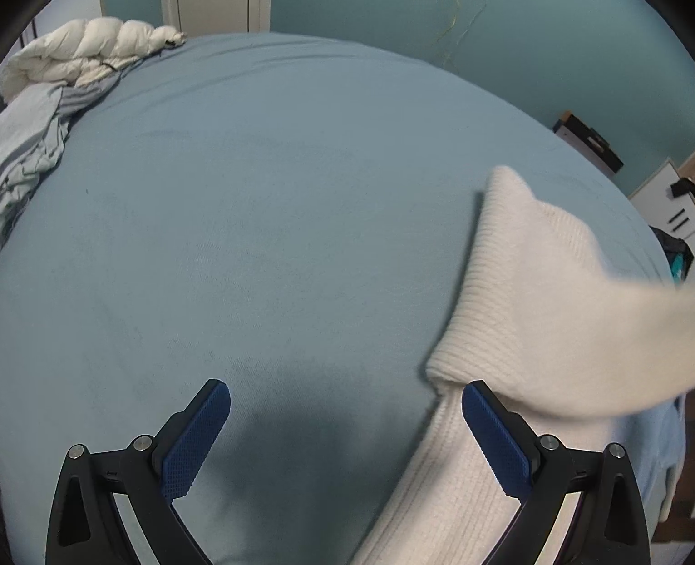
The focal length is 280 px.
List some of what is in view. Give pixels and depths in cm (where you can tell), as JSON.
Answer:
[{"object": "blue bed sheet", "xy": [260, 203], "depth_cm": 17.0}, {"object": "teal wall", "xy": [523, 44]}, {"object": "white puffy duvet", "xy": [87, 49]}, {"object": "cream ribbed knit garment", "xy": [537, 312]}]

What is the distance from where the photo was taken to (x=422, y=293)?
16.5cm

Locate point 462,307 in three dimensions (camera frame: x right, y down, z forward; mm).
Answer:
(70, 15, 158)

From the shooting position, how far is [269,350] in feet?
0.44

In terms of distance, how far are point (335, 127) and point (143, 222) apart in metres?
0.17

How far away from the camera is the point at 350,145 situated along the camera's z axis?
208 millimetres

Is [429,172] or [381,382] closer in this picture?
[381,382]

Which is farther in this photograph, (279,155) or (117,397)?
(279,155)

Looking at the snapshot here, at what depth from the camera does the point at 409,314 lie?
0.16 meters

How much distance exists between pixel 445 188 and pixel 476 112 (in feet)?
0.63

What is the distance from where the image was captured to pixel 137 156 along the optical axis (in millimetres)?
172

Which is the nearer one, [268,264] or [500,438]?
[500,438]

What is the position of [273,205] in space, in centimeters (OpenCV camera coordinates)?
(-4.8, -5.0, 17.1)

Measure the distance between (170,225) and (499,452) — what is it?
206 mm

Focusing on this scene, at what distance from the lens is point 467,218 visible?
19.9 centimetres

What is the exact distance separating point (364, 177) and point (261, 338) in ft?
0.43

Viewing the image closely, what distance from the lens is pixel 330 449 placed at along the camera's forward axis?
4.73 inches

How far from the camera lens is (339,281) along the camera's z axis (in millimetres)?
158
